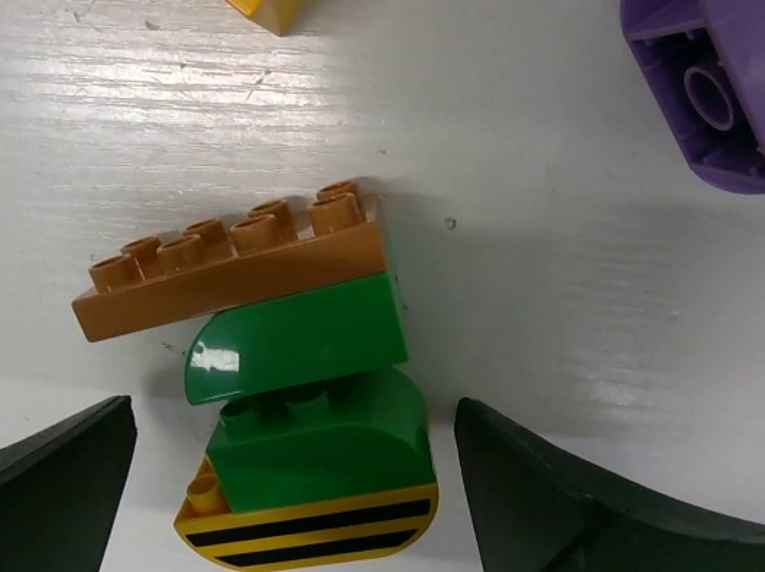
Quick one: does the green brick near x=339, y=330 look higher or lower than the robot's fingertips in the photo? Higher.
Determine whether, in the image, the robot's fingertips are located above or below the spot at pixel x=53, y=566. Above.
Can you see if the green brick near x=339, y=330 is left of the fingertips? No.
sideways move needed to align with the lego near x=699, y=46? Right: 7.4 centimeters.
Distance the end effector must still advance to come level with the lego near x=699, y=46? ~2.3 centimeters.
